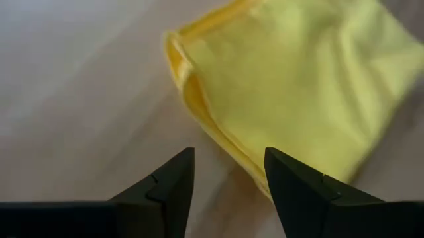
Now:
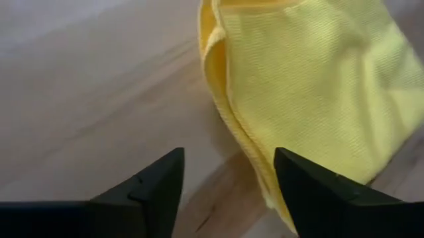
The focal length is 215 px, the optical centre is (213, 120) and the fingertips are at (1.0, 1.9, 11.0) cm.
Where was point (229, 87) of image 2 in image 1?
[211, 110]
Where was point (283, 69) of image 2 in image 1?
[261, 74]
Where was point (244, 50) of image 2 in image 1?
[217, 69]
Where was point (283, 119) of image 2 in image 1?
[270, 122]
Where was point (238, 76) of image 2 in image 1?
[217, 96]
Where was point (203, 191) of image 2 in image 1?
[213, 205]
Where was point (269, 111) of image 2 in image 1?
[255, 119]
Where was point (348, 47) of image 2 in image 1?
[322, 28]
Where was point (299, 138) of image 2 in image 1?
[287, 137]
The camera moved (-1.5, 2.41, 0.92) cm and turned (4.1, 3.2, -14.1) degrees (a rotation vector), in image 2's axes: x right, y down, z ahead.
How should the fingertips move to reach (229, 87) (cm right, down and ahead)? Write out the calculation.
Same point in image 1: (211, 110)
Lens distortion: small
Without the rotation = (211, 110) rotated by (-4.1, -3.2, 14.1) degrees = (200, 124)
Disparity in y = 124 − 87 = 37 px
Pixels from centre = 124 − 120 = 4 px
Depth = (focal length × move down − pixels from centre × move ahead) ÷ disparity = (215 × 2.41 − 4 × 0.92) ÷ 37 = (518.15 − 3.68) ÷ 37 = 514.47 ÷ 37 = 13.9 cm
Right of the camera = (x − centre x) × depth ÷ focal length = (229 − 213) × 13.9 ÷ 215 = 1.0 cm
Down from the camera = (y − centre y) × depth ÷ focal length = (87 − 120) × 13.9 ÷ 215 = -2.1 cm
From the fingertips = (right, down, depth) − fingertips = (1.0, -2.1, 13.9) − (1.0, 1.9, 11.0) = (0.0, -4.0, 2.9) cm
Between the fingers? no
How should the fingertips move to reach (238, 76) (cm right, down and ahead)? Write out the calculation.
Same point in image 1: (217, 96)
Lens distortion: small
Without the rotation = (217, 96) rotated by (-4.1, -3.2, 14.1) degrees = (209, 112)
Disparity in y = 112 − 76 = 36 px
Pixels from centre = 112 − 120 = -8 px
Depth = (focal length × move down − pixels from centre × move ahead) ÷ disparity = (215 × 2.41 − (-8) × 0.92) ÷ 36 = (518.15 − (-7.36)) ÷ 36 = 525.51 ÷ 36 = 14.6 cm
Right of the camera = (x − centre x) × depth ÷ focal length = (238 − 213) × 14.6 ÷ 215 = 1.7 cm
Down from the camera = (y − centre y) × depth ÷ focal length = (76 − 120) × 14.6 ÷ 215 = -3.0 cm
From the fingertips = (right, down, depth) − fingertips = (1.7, -3.0, 14.6) − (1.0, 1.9, 11.0) = (0.7, -4.9, 3.6) cm
Between the fingers? no
